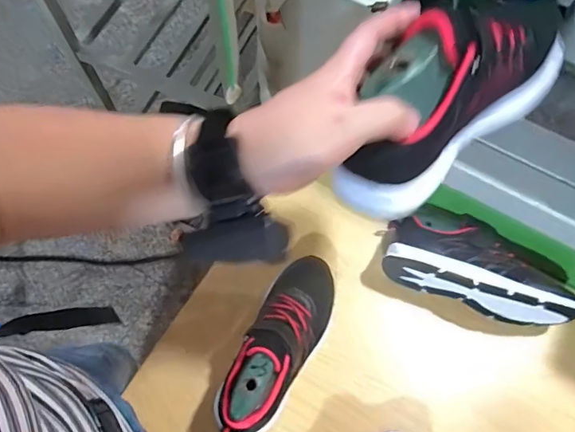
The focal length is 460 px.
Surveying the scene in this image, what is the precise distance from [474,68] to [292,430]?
466mm

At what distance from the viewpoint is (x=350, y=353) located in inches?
24.70

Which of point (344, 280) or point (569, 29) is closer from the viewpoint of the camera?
point (569, 29)

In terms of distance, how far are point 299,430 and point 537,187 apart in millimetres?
417

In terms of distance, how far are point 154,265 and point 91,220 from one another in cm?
115.1

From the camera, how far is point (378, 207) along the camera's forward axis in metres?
0.35

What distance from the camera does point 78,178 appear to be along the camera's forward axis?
0.967 ft

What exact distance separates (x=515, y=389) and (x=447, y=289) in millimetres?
154

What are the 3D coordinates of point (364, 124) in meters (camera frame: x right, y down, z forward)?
(0.046, -0.055, 0.281)

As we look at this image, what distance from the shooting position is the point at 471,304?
0.63 m

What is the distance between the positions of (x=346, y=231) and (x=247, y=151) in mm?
421

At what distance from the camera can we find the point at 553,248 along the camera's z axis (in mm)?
617

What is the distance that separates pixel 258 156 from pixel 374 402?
443 millimetres

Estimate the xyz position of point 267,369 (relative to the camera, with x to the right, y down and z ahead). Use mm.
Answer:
(-23, 170, 505)

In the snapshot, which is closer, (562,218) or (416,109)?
(416,109)

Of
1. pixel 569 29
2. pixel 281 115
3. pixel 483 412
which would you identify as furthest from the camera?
pixel 483 412

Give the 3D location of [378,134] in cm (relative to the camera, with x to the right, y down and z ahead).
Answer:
(5.6, -5.1, 28.8)

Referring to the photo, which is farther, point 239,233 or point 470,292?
point 470,292

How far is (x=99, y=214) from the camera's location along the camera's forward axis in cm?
32.2

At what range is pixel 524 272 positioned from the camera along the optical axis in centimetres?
58.5

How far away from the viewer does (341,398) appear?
0.60 metres

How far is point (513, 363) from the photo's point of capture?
615 millimetres

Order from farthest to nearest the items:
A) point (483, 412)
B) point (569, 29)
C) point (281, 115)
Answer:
point (483, 412) > point (569, 29) > point (281, 115)
